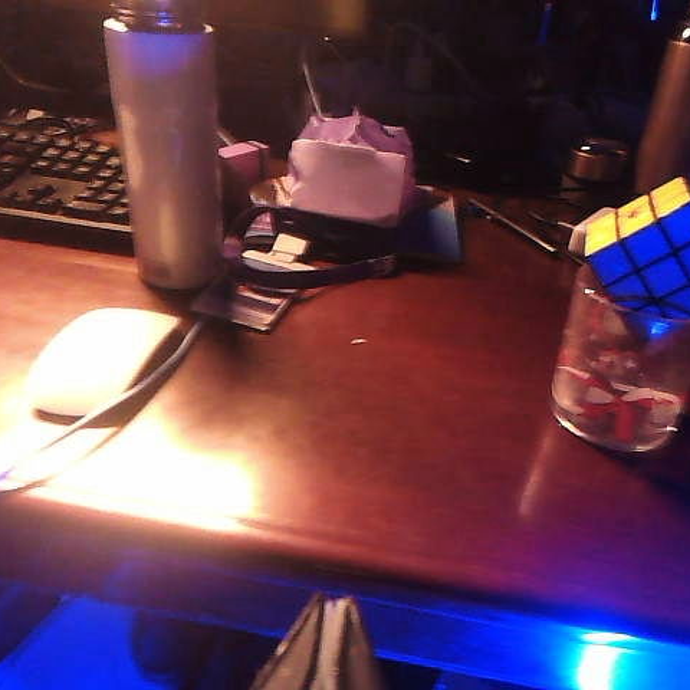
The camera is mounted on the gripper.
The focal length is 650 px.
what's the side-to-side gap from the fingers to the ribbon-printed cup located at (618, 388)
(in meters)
Right 0.127 metres.
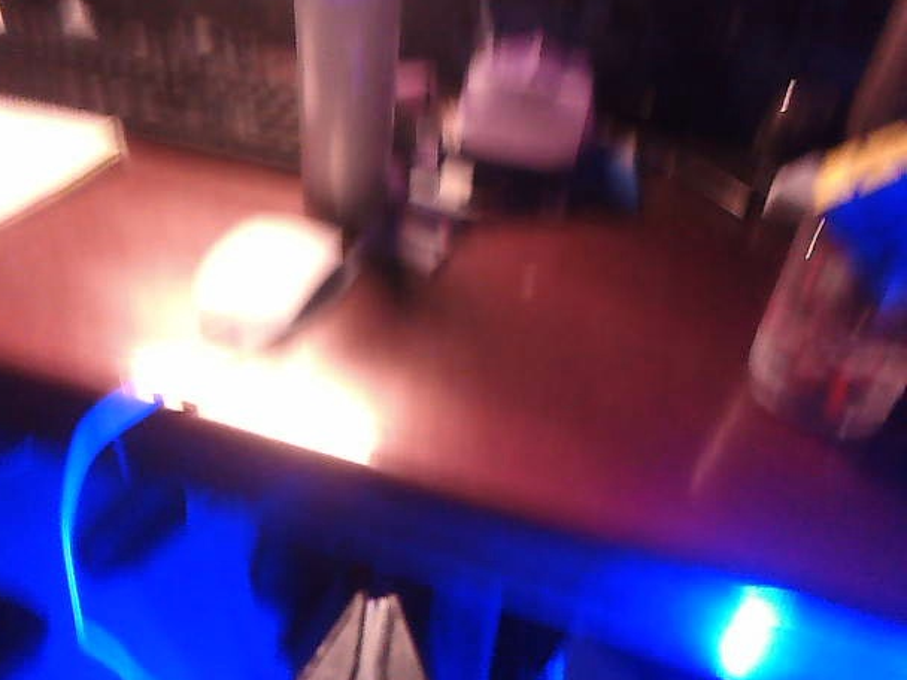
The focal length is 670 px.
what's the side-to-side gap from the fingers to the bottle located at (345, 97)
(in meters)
Left 0.058 metres.
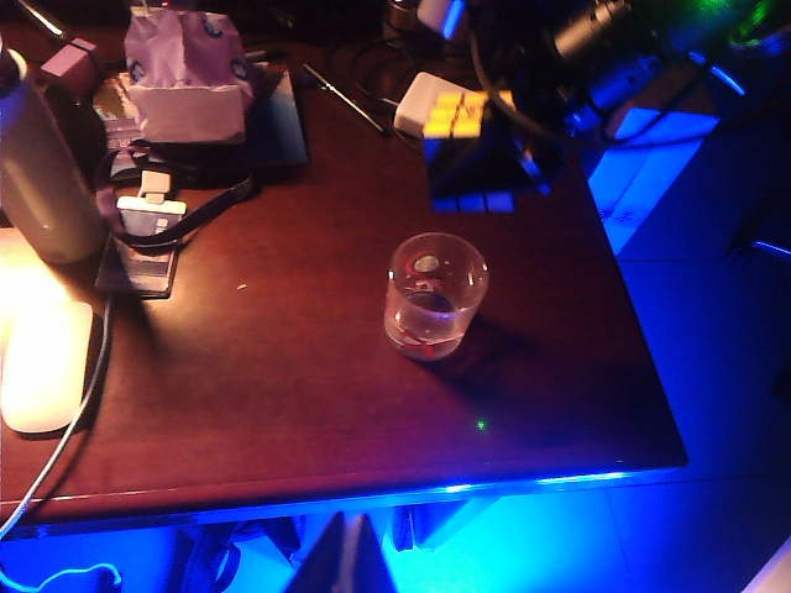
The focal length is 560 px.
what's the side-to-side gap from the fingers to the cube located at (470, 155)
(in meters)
Right 0.045 metres.
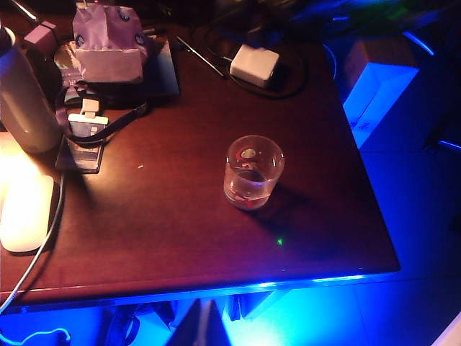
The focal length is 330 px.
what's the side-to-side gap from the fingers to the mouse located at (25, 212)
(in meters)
Left 0.279 metres.
